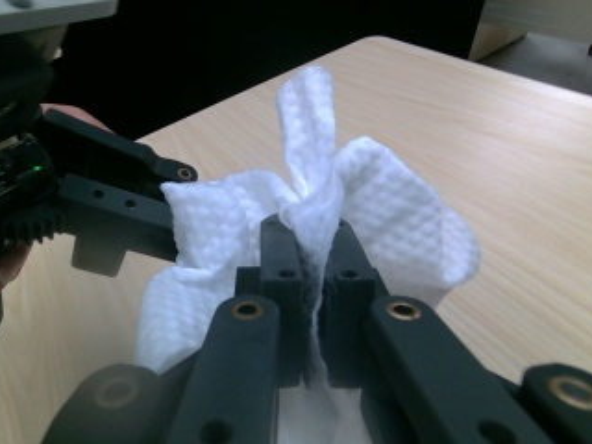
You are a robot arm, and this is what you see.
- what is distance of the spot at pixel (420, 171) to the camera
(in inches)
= 13.9
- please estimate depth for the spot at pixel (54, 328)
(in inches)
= 11.0
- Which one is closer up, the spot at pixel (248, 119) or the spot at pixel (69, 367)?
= spot at pixel (69, 367)
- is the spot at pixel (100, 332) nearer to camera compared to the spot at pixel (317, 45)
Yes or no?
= Yes
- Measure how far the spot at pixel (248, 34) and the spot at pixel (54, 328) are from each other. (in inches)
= 27.6
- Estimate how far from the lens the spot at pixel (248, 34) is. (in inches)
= 31.7
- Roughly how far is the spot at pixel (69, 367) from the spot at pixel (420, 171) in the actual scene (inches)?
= 12.2
